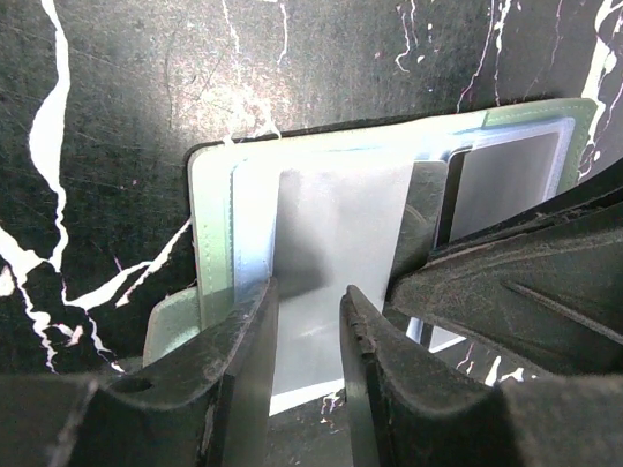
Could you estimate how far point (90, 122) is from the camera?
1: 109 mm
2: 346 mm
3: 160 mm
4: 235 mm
1
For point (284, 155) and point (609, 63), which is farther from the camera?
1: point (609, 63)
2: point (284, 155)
1
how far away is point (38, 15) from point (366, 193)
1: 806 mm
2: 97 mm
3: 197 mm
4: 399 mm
2
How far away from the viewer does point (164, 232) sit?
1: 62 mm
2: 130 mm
2
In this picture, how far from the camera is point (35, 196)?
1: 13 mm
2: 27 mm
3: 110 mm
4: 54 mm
3
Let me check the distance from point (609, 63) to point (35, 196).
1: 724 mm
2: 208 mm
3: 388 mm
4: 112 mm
2
